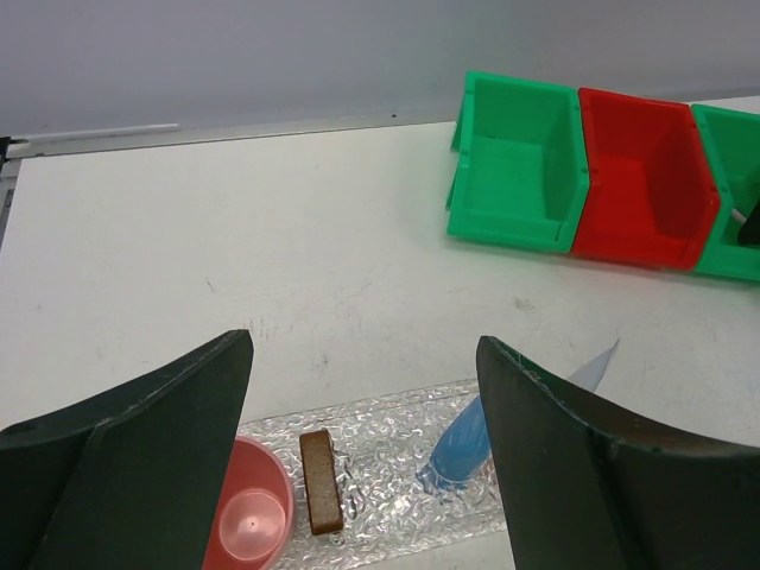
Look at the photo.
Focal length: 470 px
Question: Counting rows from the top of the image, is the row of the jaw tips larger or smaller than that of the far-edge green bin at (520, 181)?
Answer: Larger.

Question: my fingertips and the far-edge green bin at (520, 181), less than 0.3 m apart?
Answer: Nope.

